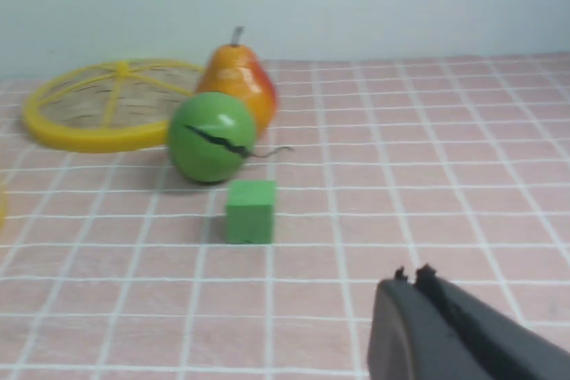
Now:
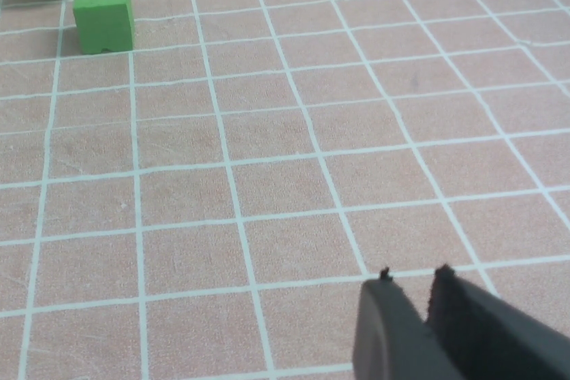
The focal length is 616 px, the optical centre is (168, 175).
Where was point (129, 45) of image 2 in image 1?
[269, 239]
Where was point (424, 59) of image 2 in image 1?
[564, 285]
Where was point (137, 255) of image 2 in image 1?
out of view
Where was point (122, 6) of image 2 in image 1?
[267, 206]
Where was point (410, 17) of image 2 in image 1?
[549, 239]
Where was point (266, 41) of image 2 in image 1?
[402, 248]
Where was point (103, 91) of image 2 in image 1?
[242, 283]
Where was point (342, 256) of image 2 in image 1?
out of view
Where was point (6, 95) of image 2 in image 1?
[155, 277]
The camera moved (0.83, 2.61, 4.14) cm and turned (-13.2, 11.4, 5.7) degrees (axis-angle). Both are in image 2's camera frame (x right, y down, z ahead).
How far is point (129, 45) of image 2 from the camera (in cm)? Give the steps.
In image 1: (269, 239)
Lens distortion: small
Corrected for the turn = (269, 239) rotated by (13.2, -11.4, -5.7) degrees = (144, 92)
Shift in y = 92 - 45 = 47 px
Pixels from centre = 92 - 175 = -83 px
Depth = (focal length · move down - pixels from centre · move ahead) / shift = (616 · 2.61 - (-83) · 4.14) / 47 = (1607.76 - (-343.62)) / 47 = 1951.38 / 47 = 41.5 cm
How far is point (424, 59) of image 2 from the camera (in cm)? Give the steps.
In image 1: (564, 285)
Lens distortion: small
Corrected for the turn = (564, 285) rotated by (13.2, -11.4, -5.7) degrees = (408, 108)
Shift in y = 108 - 59 = 49 px
Pixels from centre = 108 - 175 = -67 px
Depth = (focal length · move down - pixels from centre · move ahead) / shift = (616 · 2.61 - (-67) · 4.14) / 49 = (1607.76 - (-277.38)) / 49 = 1885.14 / 49 = 38.5 cm
